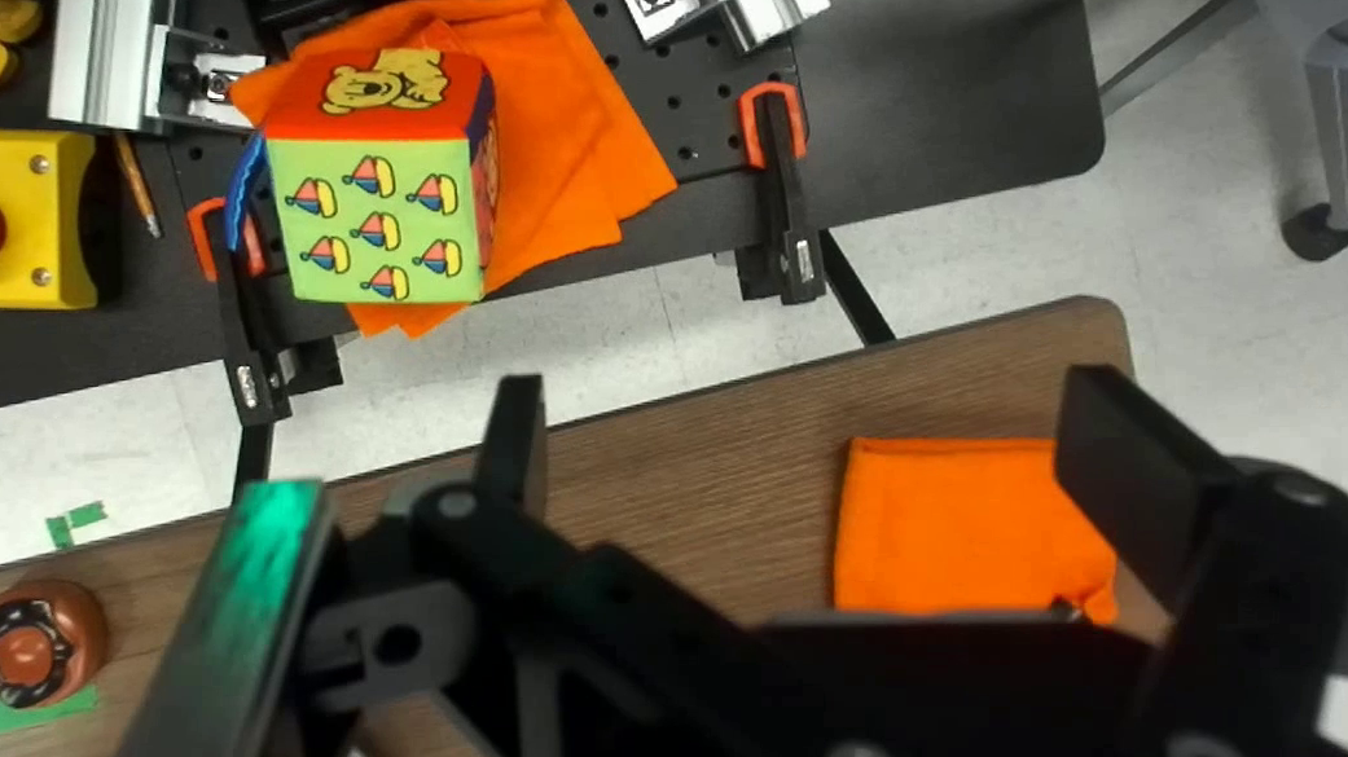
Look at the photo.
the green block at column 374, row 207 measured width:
7.8 centimetres
